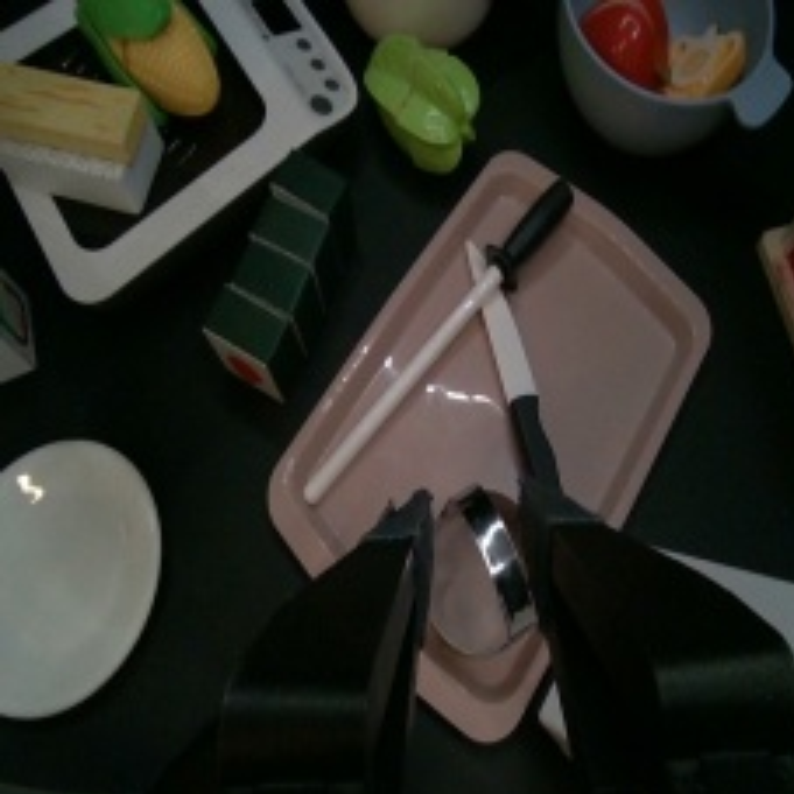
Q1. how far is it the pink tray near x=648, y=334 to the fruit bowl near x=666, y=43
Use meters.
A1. Best guess: 0.128 m.

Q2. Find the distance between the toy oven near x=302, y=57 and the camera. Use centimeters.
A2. 32.4 cm or so.

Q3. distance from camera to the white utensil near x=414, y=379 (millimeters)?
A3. Close to 294 mm.

